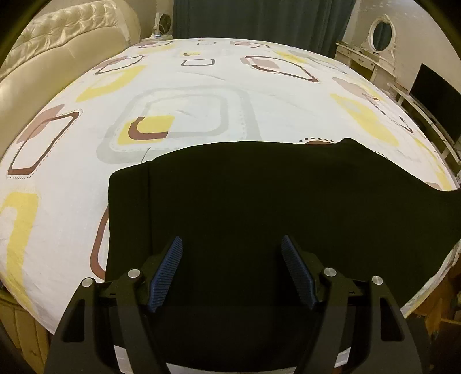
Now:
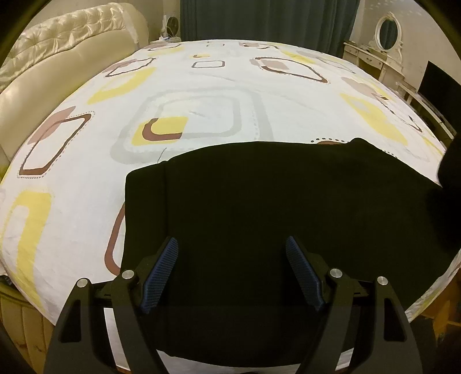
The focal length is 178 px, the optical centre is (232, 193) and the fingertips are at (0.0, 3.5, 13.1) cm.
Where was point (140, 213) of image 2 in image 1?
[124, 216]
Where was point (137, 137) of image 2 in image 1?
[123, 136]
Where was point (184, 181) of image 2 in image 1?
[167, 182]
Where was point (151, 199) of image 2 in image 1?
[134, 201]
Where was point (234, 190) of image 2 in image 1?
[219, 192]
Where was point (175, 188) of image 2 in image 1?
[158, 189]
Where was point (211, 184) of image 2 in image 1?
[195, 185]
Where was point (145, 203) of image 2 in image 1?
[128, 205]
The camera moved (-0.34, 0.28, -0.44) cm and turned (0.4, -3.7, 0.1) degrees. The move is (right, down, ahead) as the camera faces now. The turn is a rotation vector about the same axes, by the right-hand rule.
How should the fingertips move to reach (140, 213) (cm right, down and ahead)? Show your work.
In image 1: (124, 216)
Lens distortion: too large to triangulate
Depth by eye: about 13.6 cm
Right of the camera: about -7.8 cm
Down from the camera: about 1.8 cm
Offset = (right, down, depth) - fingertips = (-7.8, 1.8, 13.6) - (0.0, 3.5, 13.1) = (-7.8, -1.7, 0.5) cm
Between the fingers? no
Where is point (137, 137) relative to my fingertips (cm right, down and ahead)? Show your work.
In image 1: (123, 136)
Lens distortion: too large to triangulate
Depth by eye: about 23.6 cm
Right of the camera: about -14.6 cm
Down from the camera: about -8.7 cm
Offset = (right, down, depth) - fingertips = (-14.6, -8.7, 23.6) - (0.0, 3.5, 13.1) = (-14.6, -12.2, 10.5) cm
Between the fingers? no
